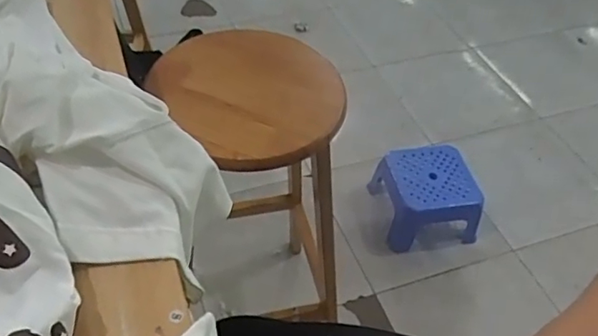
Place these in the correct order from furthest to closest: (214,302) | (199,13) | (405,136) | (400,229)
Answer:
1. (199,13)
2. (405,136)
3. (400,229)
4. (214,302)

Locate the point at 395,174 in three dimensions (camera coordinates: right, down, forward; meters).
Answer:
(0.246, 0.016, 1.432)

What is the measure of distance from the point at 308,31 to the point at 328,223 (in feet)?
4.48

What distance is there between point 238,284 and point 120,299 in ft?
3.01

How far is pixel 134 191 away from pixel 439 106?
1.56 metres

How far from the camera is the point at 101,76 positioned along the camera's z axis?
59.8cm

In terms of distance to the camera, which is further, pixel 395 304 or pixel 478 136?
pixel 478 136

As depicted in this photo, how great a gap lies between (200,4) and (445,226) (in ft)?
4.09

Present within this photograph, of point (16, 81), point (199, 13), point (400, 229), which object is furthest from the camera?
point (199, 13)

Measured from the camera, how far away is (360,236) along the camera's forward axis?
144.2 centimetres

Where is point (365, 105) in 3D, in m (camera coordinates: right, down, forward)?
(0.214, -0.205, 1.816)

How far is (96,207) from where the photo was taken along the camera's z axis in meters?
0.47

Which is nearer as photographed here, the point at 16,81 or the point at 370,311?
the point at 16,81

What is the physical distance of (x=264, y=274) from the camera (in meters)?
1.37

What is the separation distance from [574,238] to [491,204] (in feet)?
0.72

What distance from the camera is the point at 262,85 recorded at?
2.533 feet

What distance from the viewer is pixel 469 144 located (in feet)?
5.40

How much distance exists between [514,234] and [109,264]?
125.5 cm

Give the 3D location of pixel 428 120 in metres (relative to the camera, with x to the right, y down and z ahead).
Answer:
(0.431, -0.161, 1.879)

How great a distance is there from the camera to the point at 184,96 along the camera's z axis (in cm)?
74.5

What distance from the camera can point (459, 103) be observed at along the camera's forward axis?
1.92 meters

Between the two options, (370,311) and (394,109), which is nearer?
(370,311)

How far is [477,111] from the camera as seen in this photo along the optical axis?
6.343 ft
